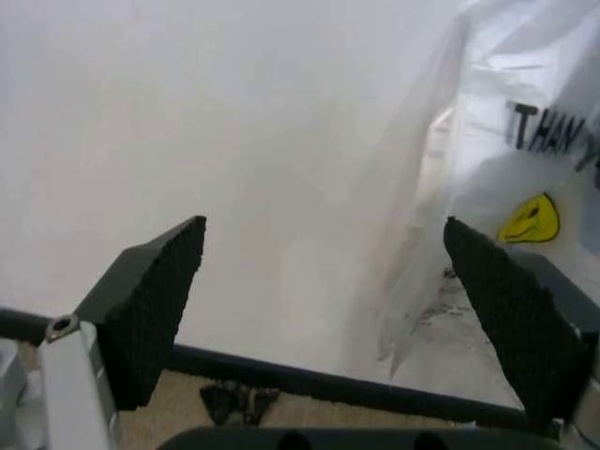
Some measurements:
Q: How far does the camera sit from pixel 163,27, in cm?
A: 30.1 cm
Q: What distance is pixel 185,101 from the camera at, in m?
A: 0.334 m
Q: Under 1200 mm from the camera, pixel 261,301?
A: yep
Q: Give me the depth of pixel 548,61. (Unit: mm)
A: 269 mm
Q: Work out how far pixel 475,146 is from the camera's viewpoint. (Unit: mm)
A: 273 mm
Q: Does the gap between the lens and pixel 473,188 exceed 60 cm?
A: nope
